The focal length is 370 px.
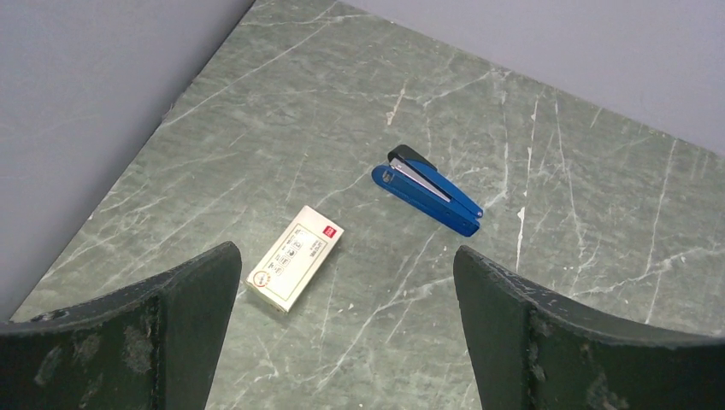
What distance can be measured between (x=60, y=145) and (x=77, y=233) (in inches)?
3.94

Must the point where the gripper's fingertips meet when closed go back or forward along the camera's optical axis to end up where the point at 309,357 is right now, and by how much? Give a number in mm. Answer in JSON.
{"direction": "forward", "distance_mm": 242}

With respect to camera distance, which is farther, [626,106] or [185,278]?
[626,106]

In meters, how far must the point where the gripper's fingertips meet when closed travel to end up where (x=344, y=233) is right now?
0.31

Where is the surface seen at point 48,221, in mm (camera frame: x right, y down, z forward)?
(-326, 15, 379)

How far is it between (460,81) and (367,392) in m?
0.49

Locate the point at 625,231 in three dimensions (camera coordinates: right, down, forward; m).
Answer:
(0.396, 0.036, 0.548)

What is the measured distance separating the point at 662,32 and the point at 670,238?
0.31 meters

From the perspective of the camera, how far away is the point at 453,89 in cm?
60.7

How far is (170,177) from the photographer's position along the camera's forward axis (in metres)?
0.45

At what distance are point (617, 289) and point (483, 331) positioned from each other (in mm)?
507

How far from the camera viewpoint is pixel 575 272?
19.72 inches

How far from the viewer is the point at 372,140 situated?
52.9 cm

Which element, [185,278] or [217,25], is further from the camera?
[217,25]

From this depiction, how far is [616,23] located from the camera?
541mm

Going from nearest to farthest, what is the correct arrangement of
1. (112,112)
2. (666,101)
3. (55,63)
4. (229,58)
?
(55,63), (112,112), (229,58), (666,101)

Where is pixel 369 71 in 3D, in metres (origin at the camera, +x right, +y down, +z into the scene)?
(0.013, -0.217, 0.587)

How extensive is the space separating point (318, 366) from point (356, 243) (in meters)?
0.15

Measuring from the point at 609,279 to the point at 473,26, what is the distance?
445 mm

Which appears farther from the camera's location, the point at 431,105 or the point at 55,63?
the point at 431,105

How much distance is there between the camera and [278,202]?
461mm

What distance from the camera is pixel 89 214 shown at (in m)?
0.42

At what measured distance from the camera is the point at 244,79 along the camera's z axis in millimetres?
534

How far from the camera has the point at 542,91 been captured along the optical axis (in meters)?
0.65

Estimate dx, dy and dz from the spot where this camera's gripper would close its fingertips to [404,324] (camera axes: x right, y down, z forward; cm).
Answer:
(5.6, 11.7, 27.6)

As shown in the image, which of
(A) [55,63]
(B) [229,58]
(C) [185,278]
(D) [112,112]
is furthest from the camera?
(B) [229,58]

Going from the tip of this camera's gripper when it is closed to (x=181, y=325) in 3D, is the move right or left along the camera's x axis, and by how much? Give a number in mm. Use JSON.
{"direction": "left", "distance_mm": 43}
